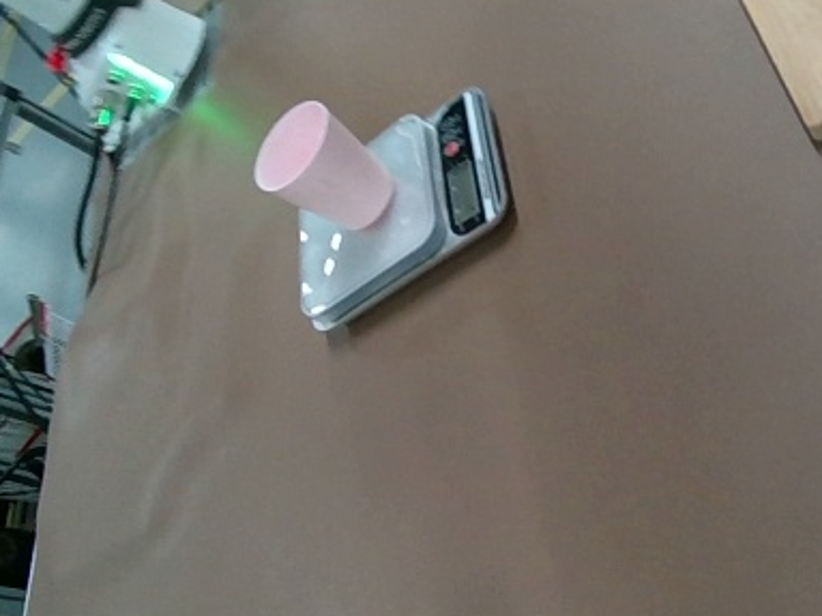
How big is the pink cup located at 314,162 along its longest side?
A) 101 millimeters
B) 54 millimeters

A)

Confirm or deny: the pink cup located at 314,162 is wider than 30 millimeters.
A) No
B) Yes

B)

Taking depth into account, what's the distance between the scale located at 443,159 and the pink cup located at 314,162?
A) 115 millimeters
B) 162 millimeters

A)

